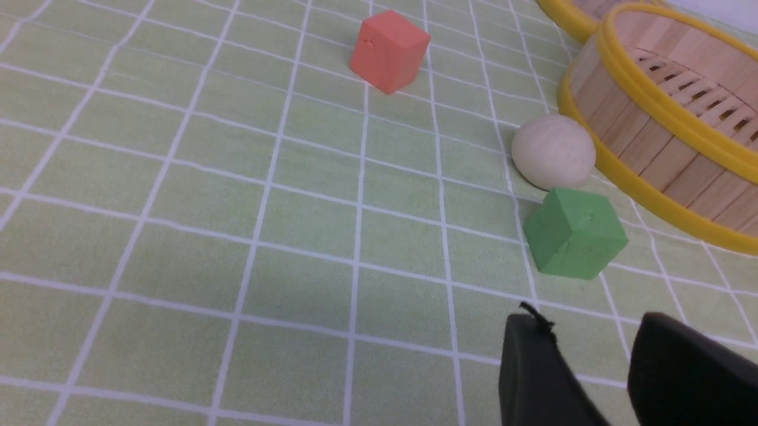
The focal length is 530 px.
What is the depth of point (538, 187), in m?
0.345
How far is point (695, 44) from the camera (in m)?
0.479
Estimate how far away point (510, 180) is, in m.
0.342
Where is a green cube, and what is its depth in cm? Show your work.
Location: (575, 232)
Edges: (538, 270), (607, 198)
Apparent span = √((607 - 538)² + (270 - 198)²) = 100 px
Physical span ≈ 5.5 cm
Distance from the camera = focal length × physical span / apparent span = 530 × 5.5 / 100 = 29.1 cm
